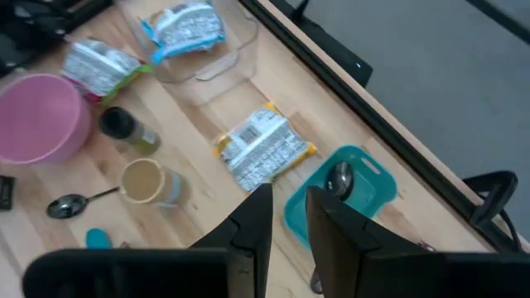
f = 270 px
The physical width of the jar seen at (x=120, y=125) comes out to 0.035 m.
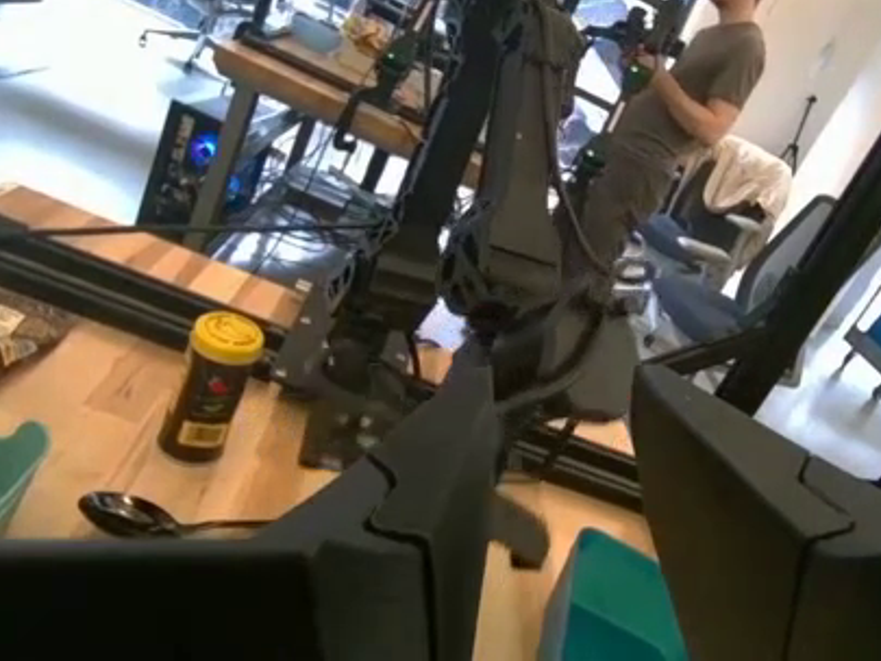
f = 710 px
The physical width of the yellow-lidded jar seen at (x=222, y=355) comes out to 0.041 m.
